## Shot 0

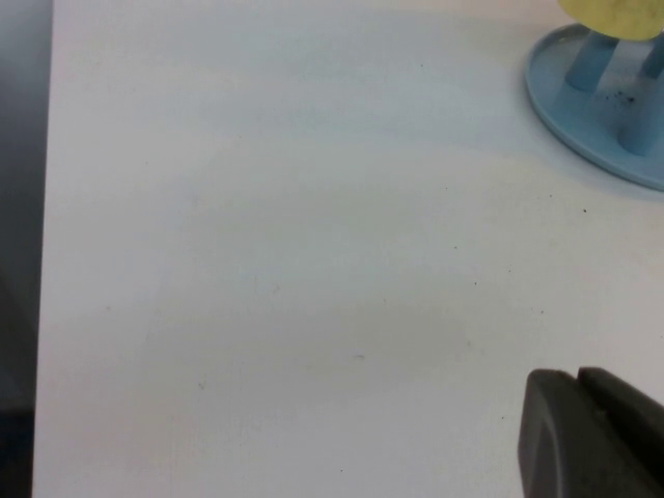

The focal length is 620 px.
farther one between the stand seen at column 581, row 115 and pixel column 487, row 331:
the stand seen at column 581, row 115
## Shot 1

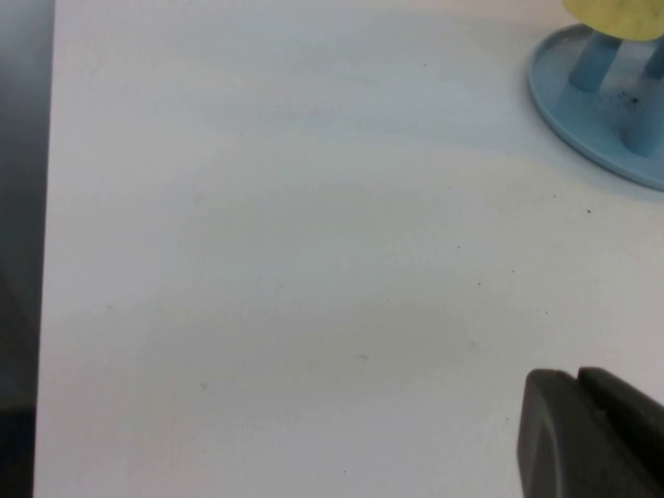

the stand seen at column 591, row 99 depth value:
488 mm
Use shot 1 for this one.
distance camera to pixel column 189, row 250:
370 mm
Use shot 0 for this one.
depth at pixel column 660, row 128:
439 mm
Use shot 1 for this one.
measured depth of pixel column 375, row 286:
366 mm
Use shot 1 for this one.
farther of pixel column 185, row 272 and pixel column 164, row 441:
pixel column 185, row 272
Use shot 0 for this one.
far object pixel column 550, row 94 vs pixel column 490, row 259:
pixel column 550, row 94
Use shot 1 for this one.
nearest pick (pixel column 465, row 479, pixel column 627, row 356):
pixel column 465, row 479
